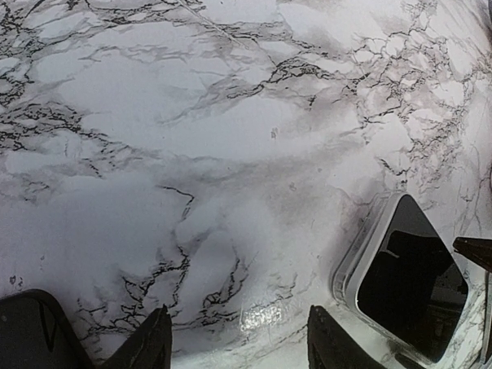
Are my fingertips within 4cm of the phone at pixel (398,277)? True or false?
False
